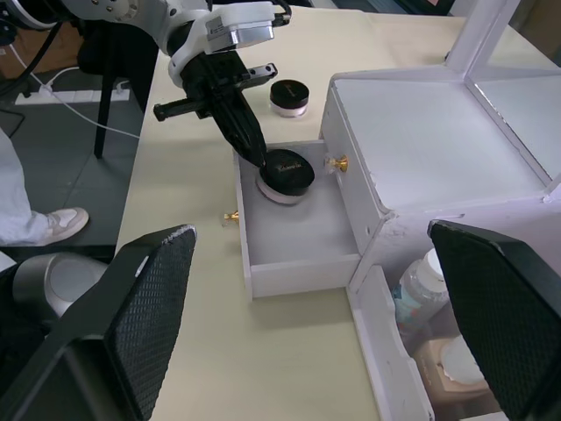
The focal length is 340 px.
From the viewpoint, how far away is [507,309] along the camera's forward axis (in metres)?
0.069

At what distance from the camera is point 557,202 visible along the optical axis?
0.227 m

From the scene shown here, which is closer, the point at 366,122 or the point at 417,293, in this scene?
the point at 417,293

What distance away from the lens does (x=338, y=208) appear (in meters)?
0.352

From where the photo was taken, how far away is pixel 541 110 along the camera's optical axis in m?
0.258

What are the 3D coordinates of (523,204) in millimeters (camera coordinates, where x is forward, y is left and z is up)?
(226, -163, 2)

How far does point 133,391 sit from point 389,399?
0.742ft

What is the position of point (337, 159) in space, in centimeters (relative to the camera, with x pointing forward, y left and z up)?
(30.5, -5.1, 4.3)

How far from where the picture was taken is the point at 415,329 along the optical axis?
0.242 metres

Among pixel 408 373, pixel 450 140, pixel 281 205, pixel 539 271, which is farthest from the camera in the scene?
pixel 281 205

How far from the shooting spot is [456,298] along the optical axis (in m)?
0.089

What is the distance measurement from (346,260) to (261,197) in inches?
4.95

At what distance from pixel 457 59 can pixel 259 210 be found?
235 mm

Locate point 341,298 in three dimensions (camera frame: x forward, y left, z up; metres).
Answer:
(0.306, -0.054, -0.082)

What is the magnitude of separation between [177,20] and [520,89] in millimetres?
302

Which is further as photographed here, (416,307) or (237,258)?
(237,258)

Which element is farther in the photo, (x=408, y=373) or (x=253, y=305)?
(x=253, y=305)

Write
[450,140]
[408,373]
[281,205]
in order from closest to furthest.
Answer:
[408,373]
[450,140]
[281,205]

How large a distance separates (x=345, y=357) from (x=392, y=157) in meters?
0.162

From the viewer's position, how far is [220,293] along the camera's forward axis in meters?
0.297

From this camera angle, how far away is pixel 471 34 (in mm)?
293

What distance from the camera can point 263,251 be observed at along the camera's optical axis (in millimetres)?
322

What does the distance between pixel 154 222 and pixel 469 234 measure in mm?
304
